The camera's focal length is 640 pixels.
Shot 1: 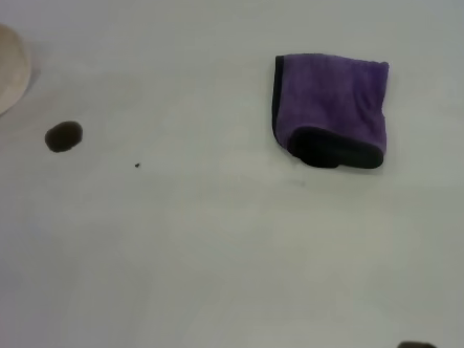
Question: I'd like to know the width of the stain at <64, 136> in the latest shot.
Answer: That'd be about 3.5 cm.

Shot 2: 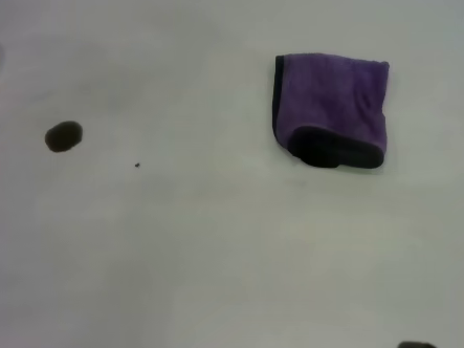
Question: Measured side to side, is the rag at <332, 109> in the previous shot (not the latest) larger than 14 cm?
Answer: no

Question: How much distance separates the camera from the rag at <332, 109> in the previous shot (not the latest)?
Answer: Roughly 58.6 cm.

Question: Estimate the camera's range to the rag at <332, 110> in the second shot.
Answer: The depth is 58.5 cm.

